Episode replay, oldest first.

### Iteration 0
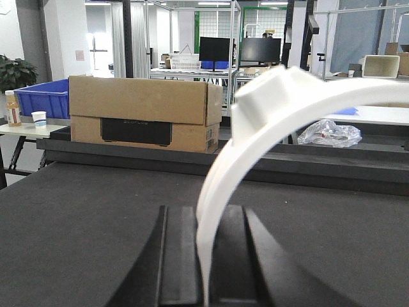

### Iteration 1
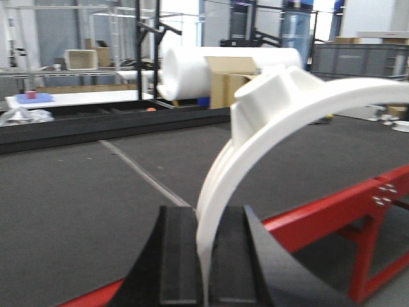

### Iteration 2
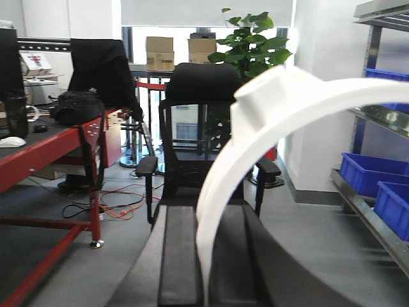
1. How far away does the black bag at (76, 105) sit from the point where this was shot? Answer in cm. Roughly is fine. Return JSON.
{"result_cm": 160}
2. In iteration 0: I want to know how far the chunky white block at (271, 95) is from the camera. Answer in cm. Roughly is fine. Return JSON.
{"result_cm": 9}
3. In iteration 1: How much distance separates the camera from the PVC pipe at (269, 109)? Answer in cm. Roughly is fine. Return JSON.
{"result_cm": 10}
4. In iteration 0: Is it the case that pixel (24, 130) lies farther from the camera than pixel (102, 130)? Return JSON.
{"result": true}
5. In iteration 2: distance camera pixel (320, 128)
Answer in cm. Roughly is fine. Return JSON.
{"result_cm": 223}
